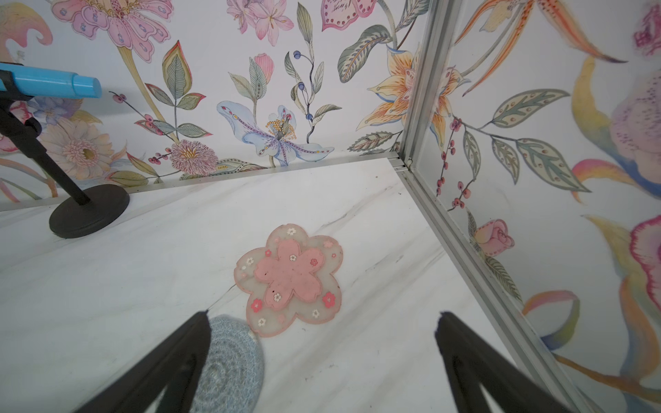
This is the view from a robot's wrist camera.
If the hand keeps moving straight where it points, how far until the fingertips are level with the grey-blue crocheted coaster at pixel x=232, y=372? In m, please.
approximately 0.078 metres
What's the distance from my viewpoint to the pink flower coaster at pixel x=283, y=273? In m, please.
approximately 0.320 metres
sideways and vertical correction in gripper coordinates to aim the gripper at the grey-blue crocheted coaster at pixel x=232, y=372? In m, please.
left: 0.091 metres / down: 0.177 metres
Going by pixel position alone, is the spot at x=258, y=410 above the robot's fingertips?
no
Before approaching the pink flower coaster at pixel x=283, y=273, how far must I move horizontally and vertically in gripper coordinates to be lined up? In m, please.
left: 0.050 metres / down: 0.146 metres
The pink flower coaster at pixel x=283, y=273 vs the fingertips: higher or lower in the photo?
higher
